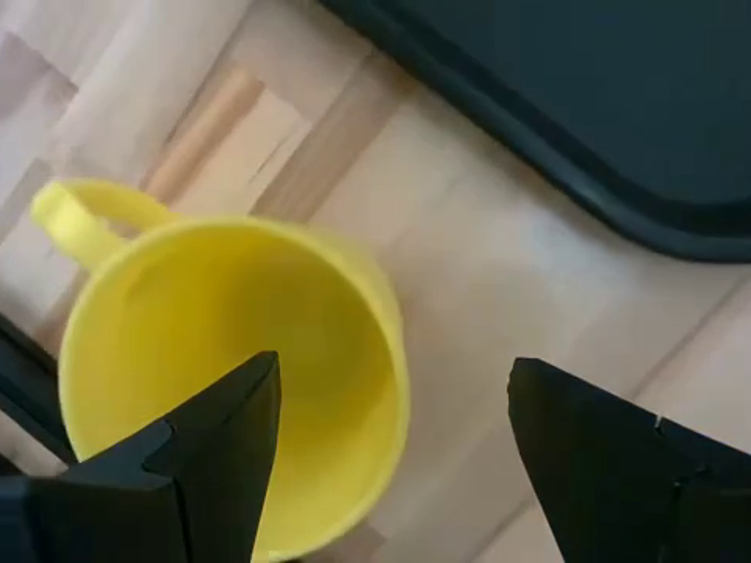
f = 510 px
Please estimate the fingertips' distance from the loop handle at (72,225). Roughly 0.120 m.
